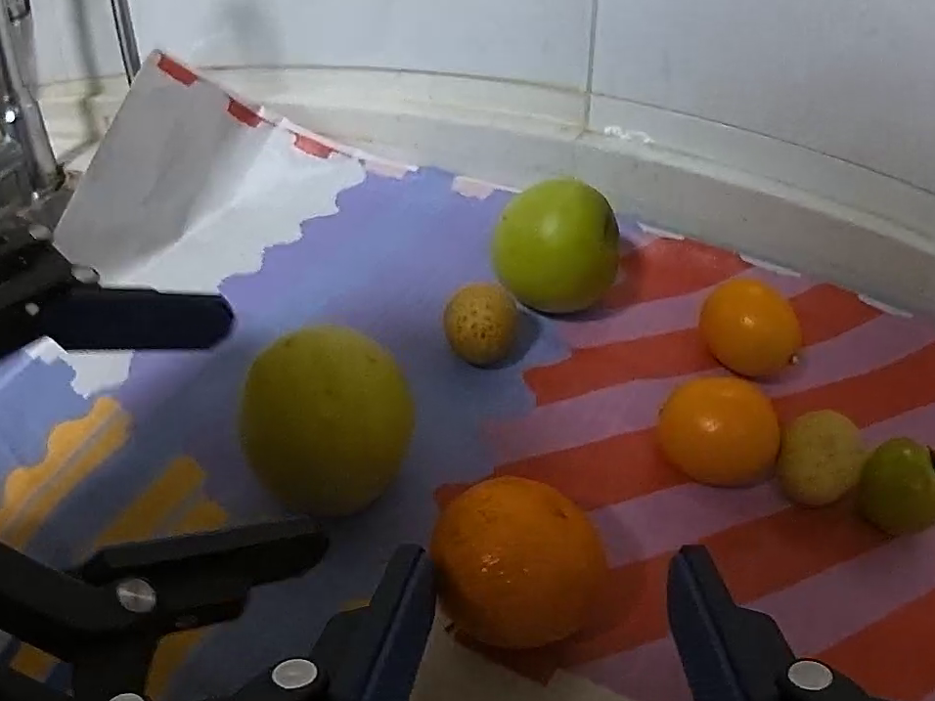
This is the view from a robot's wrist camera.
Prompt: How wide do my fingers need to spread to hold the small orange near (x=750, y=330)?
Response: I'd say 36 millimeters.

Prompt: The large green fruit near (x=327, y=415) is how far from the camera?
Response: Close to 134 millimeters.

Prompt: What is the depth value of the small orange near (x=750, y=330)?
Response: About 190 millimeters.

